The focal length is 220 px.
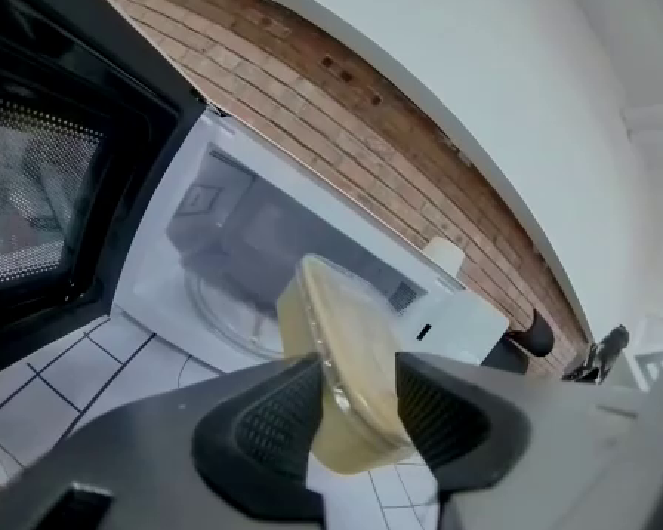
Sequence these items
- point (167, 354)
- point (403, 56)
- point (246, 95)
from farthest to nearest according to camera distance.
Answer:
point (246, 95), point (403, 56), point (167, 354)

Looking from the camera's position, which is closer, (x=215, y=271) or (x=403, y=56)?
(x=215, y=271)

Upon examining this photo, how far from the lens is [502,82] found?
0.47 metres

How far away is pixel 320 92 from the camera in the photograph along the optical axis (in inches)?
21.86

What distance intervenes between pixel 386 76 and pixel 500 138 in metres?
0.41

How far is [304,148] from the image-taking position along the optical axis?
59.7 cm

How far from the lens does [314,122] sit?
57.9 centimetres

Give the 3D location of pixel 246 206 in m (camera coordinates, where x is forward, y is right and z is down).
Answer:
(0.440, -0.177, -0.118)

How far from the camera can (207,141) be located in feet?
0.57

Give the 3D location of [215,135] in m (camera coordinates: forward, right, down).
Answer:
(0.174, -0.108, -0.115)

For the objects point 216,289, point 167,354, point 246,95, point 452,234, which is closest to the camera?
point 167,354

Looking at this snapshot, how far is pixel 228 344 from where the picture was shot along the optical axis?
0.24 metres

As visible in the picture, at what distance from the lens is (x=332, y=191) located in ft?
0.66

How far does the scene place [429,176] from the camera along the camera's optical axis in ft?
2.19

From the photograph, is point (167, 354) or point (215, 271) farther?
point (215, 271)

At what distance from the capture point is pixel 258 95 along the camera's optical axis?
537 millimetres

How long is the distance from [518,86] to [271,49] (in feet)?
2.77

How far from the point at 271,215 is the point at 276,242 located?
2.24 inches

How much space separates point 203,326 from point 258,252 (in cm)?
25.1

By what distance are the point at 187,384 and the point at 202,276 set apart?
0.517 feet

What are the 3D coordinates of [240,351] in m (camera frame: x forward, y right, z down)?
(0.242, -0.104, 0.099)

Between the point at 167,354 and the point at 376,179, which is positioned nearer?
the point at 167,354

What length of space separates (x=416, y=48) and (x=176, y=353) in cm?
82.8
